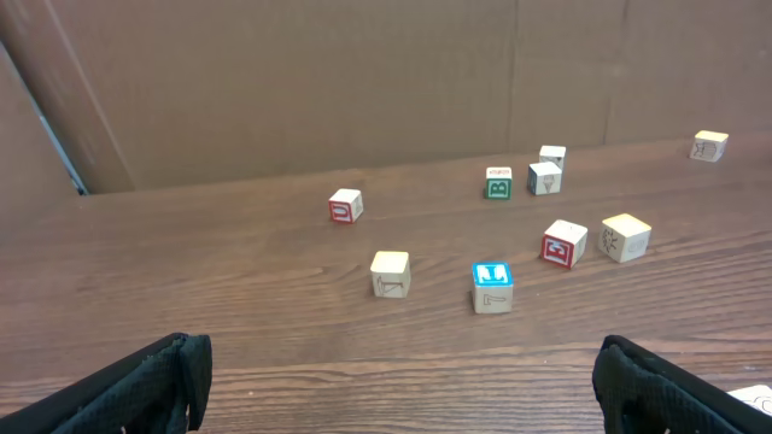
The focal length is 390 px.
the whitish pretzel cube seen at <625, 233> lateral side relative to the gripper = right
gripper lateral delta to the red-faced cube seen at <563, 241> (centimetres) = 16 to the right
the green-faced cube seen at <499, 174> approach depth from fingertips (centimetres) = 38
fingertips → the blue-faced cube seen at <495, 283> (centimetres) = 23
forward gap from the fingertips along the gripper's axis to the whitish pretzel cube seen at <625, 233> (centimetres) = 24
